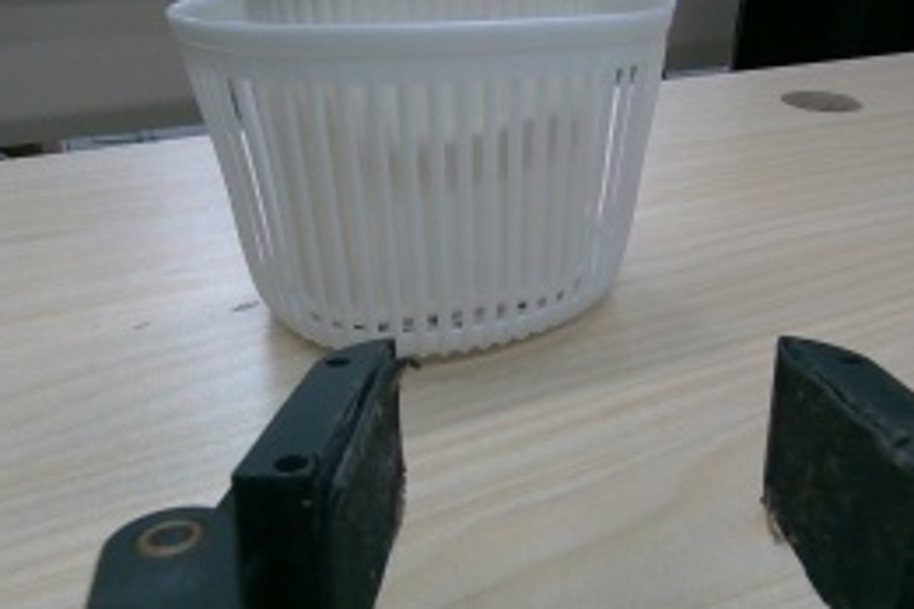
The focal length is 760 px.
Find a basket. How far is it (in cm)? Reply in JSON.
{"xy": [428, 145], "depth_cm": 20.4}
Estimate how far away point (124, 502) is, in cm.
18.4
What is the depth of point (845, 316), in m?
0.266
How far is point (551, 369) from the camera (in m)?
0.240
